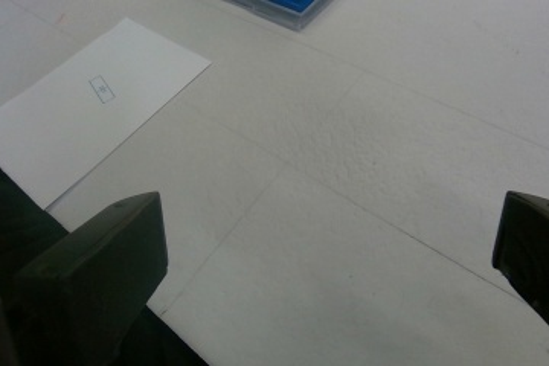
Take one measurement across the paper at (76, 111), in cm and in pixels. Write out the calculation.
Real size ≈ 14.7 cm
Endpoints: (4, 170), (165, 40)
Size in the image = √((165 - 4)² + (170 - 40)²) = 207 px
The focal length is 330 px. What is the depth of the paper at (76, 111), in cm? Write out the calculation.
Depth = focal length · real size / size in the image = 330 · 14.7 / 207 = 23.4 cm
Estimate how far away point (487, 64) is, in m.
0.23
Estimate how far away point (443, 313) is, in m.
0.16
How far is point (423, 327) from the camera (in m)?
0.16
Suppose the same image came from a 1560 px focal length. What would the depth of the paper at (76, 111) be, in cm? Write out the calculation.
Depth = focal length · real size / size in the image = 1560 · 14.7 / 207 = 110.8 cm
